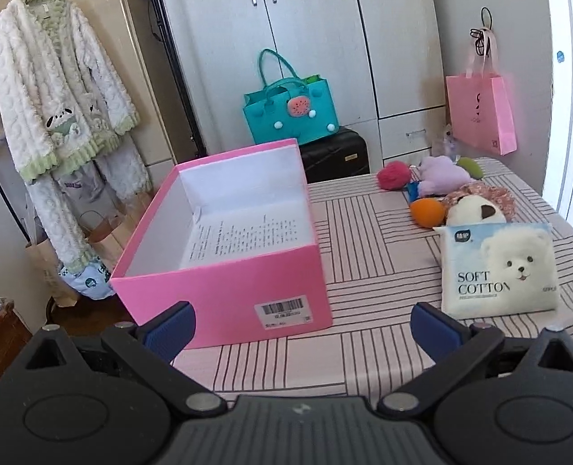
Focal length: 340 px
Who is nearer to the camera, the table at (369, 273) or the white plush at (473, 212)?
The nearer one is the white plush.
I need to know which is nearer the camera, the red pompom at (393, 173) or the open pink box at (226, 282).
The open pink box is closer.
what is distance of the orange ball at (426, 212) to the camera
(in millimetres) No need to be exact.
420 mm from the camera.
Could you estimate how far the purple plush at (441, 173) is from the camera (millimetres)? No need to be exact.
Roughly 455 mm.
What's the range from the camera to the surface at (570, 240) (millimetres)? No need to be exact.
I'd say 332 mm.
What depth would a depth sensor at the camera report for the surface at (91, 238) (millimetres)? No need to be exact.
1184 mm.
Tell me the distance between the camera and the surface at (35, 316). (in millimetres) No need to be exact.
Somewhere near 1208 mm.
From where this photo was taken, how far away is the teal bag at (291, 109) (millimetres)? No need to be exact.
The depth is 1036 mm.
